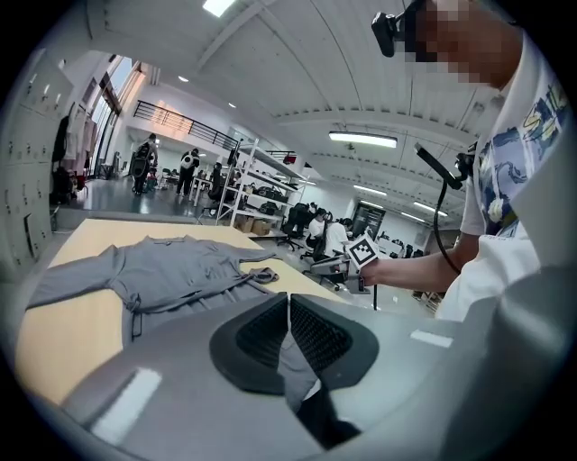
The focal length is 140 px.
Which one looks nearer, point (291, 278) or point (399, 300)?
point (291, 278)

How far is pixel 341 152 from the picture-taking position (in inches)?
132.94

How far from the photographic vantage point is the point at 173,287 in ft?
1.01

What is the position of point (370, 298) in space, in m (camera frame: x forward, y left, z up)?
(2.032, -1.493, -1.242)

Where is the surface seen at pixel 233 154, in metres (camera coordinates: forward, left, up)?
(2.463, 1.087, 1.513)

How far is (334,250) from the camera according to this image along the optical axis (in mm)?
1882

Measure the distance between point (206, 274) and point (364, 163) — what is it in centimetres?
422.8

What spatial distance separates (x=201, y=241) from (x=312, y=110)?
2839mm

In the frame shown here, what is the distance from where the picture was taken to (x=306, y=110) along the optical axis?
210.2 cm

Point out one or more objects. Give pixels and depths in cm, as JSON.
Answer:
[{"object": "robe", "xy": [179, 269], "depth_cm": 39.0}]

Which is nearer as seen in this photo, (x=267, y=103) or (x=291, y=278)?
(x=291, y=278)

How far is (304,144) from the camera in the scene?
3667 mm

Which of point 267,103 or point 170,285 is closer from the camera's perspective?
point 170,285

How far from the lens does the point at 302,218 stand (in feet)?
10.35

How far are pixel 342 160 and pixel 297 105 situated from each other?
7.187 ft

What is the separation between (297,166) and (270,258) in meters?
3.87

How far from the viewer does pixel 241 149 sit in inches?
97.15

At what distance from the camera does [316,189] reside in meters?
5.39
